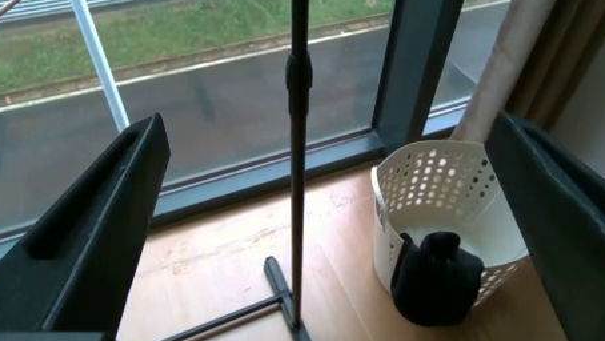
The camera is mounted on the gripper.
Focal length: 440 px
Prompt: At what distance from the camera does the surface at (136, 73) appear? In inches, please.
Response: 42.6in

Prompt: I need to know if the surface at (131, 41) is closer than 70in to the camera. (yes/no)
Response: Yes

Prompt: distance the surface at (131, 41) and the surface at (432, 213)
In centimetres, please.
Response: 96.8cm

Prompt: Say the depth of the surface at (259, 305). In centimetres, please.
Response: 114.3cm

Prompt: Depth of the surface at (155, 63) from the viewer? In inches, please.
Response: 42.4in

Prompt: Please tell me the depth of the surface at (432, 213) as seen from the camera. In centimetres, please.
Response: 133.7cm

